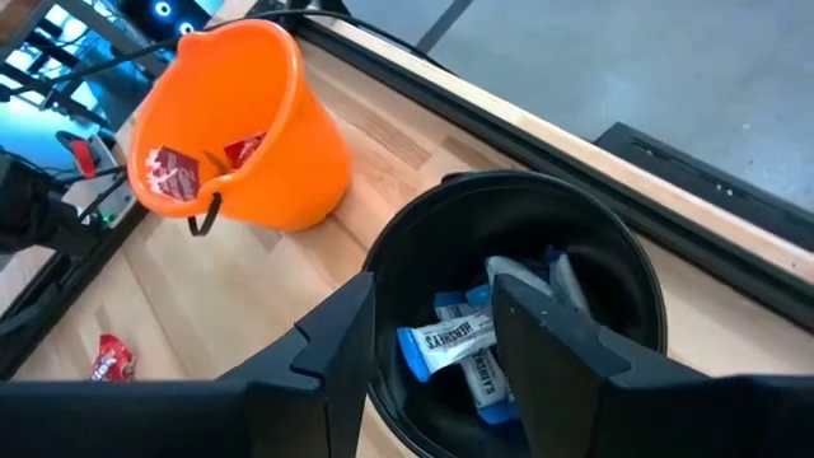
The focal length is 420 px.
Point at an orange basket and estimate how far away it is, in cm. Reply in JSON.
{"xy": [230, 96], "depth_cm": 38.5}
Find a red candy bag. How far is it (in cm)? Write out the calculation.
Position in the image: (115, 364)
Opposite edges: (97, 358), (134, 358)
Apparent size = 134 - 97 = 37 px
Actual size ~ 3.7 cm
Distance = focal length * actual size / apparent size = 420 * 3.7 / 37 = 42.0 cm
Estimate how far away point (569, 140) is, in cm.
32.0
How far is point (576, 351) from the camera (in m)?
0.07
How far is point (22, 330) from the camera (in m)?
0.50
